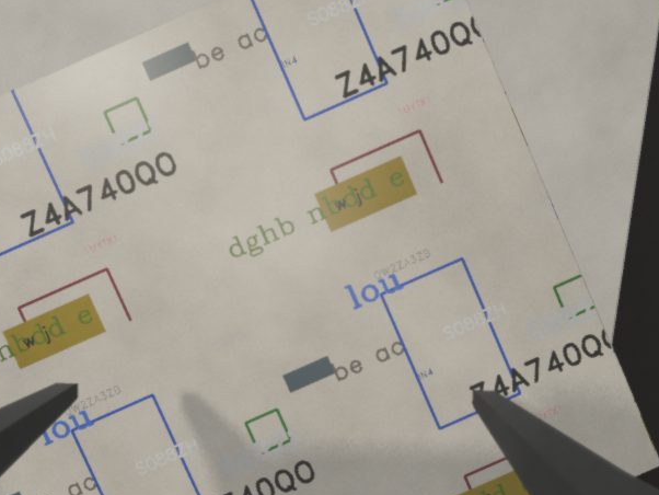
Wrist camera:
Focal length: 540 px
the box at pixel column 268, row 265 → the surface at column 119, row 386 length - 7cm.
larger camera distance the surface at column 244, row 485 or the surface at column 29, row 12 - The surface at column 29, row 12.
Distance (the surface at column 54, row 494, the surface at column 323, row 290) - 13cm.
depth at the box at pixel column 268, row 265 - 20cm.
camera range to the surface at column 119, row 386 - 20cm.
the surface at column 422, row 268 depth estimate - 21cm.
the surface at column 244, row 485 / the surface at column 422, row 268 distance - 11cm.
